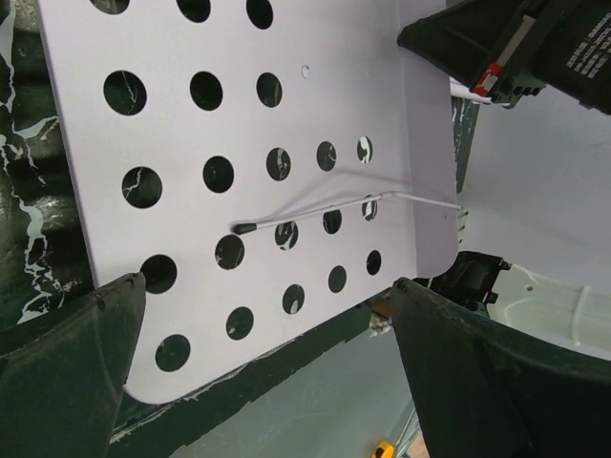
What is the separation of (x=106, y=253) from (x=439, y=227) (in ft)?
0.926

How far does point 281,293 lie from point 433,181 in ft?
0.564

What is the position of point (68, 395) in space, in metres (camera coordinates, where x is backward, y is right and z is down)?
(-0.089, -0.054, 0.038)

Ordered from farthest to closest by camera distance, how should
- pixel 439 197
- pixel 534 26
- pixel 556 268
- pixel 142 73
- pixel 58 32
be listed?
pixel 556 268
pixel 439 197
pixel 534 26
pixel 142 73
pixel 58 32

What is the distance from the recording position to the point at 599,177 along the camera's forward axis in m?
0.682

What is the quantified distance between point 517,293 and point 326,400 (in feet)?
0.905

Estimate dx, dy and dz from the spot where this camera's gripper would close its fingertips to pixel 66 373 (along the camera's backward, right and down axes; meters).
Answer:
(0.061, -0.039, 0.013)

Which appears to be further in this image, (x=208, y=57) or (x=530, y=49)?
(x=530, y=49)

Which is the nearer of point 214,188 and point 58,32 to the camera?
point 58,32

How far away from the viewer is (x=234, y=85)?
22.7 centimetres

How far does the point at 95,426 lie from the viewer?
0.340 feet

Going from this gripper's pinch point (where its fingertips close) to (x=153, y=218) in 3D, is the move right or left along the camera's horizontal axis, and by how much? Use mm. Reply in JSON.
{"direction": "left", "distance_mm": 62}

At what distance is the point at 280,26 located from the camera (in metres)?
0.245

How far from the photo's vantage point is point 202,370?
0.232 m

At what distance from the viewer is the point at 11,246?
0.204 metres

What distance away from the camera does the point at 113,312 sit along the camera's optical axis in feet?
0.374

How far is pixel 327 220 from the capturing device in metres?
0.299

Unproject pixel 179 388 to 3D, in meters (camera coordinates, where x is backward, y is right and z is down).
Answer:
(-0.222, -0.070, 0.089)

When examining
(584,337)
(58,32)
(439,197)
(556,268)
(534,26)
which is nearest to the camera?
(58,32)

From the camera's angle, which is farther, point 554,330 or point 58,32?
point 554,330

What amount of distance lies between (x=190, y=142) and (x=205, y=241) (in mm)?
54

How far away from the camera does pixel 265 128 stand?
0.804 ft

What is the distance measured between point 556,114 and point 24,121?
754 millimetres

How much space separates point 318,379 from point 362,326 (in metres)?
0.104

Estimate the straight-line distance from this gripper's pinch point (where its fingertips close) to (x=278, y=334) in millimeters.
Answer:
135

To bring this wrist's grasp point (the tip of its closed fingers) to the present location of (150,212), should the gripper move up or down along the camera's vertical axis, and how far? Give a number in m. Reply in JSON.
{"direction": "up", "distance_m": 0.027}

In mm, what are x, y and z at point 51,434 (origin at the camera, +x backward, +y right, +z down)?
(-82, -54, 43)
